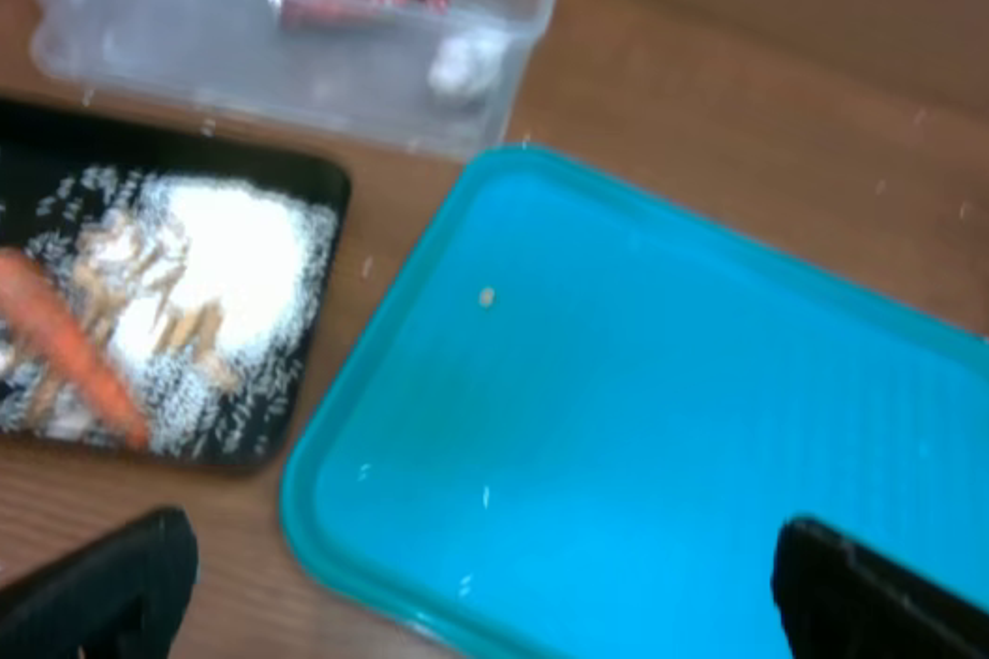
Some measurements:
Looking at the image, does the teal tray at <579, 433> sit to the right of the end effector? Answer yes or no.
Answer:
yes
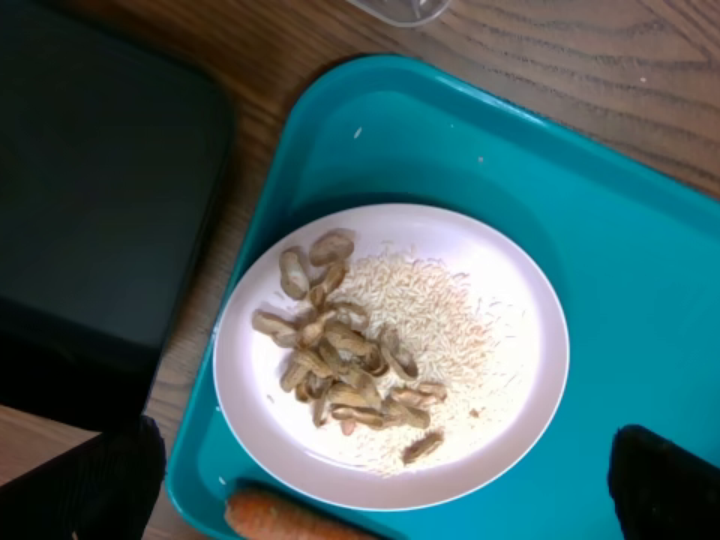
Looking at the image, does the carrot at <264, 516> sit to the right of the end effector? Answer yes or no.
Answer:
no
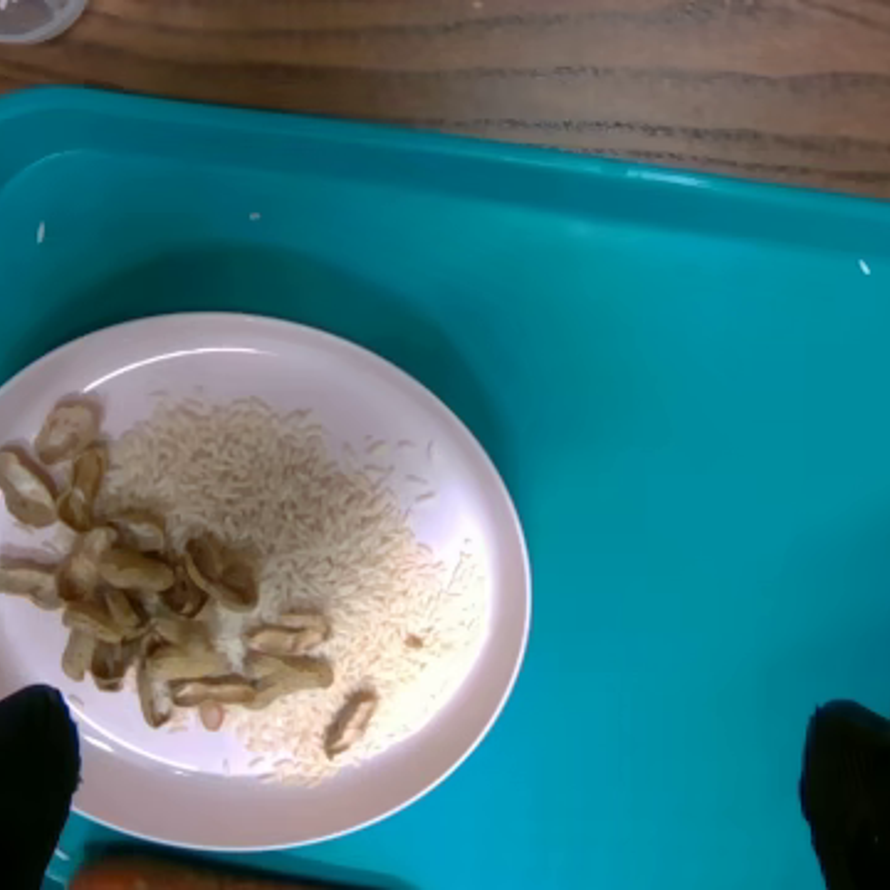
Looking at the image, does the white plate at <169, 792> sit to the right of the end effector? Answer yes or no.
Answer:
no
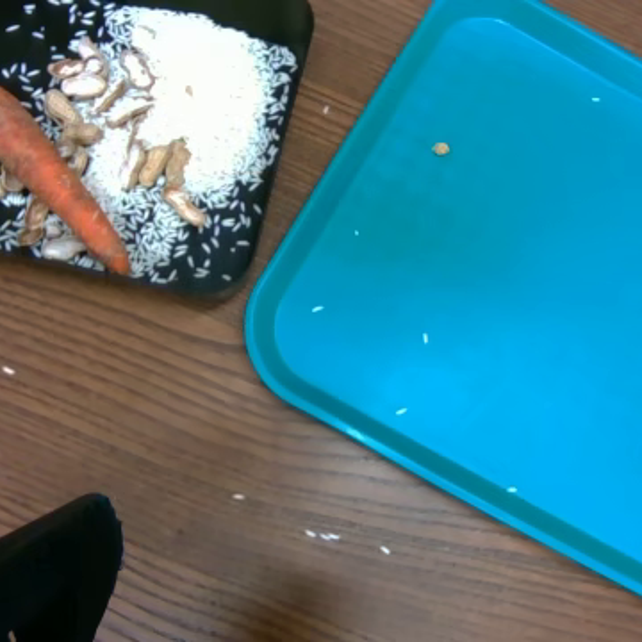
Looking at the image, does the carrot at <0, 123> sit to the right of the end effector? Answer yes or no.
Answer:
no
